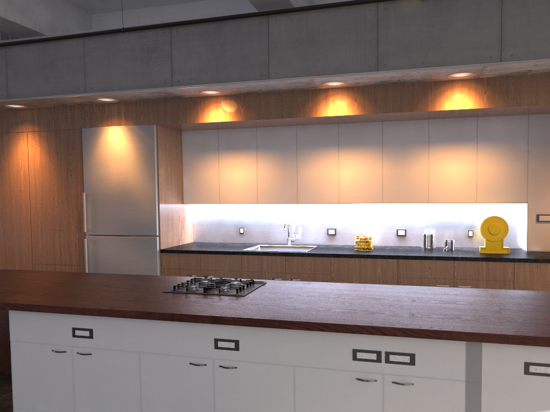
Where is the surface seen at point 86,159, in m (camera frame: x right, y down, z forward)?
(-2.42, -0.66, 5.51)

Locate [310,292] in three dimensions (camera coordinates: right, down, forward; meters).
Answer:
(0.11, 0.54, 3.39)

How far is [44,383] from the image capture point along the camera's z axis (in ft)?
10.8

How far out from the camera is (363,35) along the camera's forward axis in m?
4.18

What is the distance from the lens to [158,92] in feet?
15.9

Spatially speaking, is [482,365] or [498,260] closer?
[482,365]

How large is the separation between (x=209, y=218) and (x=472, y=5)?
148 inches

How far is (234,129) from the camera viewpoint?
5639 mm

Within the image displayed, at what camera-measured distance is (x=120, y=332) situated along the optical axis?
310 cm

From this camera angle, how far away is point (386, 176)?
521 cm

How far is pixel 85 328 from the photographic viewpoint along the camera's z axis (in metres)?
3.16

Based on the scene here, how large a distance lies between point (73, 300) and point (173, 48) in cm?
266

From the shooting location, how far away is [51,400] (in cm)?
327

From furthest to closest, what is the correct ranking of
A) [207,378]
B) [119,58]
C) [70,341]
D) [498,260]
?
[119,58], [498,260], [70,341], [207,378]

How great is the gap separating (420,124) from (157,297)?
130 inches

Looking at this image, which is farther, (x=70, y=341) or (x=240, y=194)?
(x=240, y=194)

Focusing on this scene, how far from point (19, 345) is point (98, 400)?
2.34 feet

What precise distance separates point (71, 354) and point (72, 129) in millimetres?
3274

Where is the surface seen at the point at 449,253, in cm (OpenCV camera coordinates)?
(155, 37, 478)

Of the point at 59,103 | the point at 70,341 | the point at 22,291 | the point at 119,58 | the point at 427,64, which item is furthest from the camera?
the point at 59,103

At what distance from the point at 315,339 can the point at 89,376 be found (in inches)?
62.4

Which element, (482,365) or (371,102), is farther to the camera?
(371,102)

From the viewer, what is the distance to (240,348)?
9.46ft
